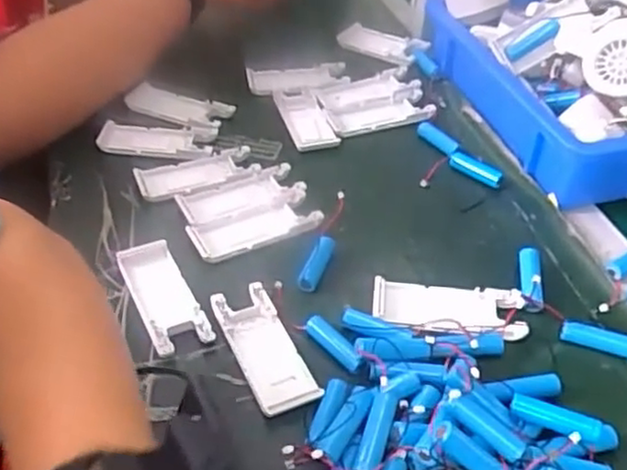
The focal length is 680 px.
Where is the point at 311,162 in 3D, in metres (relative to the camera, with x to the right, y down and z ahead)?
(-0.002, -0.067, 0.629)

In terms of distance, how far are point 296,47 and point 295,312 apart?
1.703ft

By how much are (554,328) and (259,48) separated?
59.6 cm

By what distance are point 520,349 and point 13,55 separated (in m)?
0.487

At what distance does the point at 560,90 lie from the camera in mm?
611

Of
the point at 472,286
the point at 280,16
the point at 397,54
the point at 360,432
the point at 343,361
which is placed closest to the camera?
the point at 360,432

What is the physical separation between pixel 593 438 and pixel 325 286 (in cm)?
20.2

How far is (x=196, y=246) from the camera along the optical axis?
52.3cm

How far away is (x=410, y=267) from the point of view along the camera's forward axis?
527 millimetres

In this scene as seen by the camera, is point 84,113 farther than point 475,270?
Yes

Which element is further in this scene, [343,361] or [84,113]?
[84,113]

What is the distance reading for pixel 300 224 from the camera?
54.7 cm

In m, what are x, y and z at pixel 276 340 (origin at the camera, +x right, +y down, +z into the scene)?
(-0.025, 0.072, 0.468)

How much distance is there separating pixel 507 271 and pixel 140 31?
0.388 metres

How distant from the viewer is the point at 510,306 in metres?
0.493

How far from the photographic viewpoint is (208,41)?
0.925m

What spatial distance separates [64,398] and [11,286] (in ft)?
0.224

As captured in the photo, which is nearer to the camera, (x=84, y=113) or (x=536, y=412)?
(x=536, y=412)

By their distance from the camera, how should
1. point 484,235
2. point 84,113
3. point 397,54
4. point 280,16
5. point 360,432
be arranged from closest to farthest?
1. point 360,432
2. point 484,235
3. point 84,113
4. point 397,54
5. point 280,16

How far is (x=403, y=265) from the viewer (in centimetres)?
52.9

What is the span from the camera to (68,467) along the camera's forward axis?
0.260 meters

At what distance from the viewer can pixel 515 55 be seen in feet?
1.994

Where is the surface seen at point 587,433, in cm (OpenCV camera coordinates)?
(15.8, 11.5, 40.1)
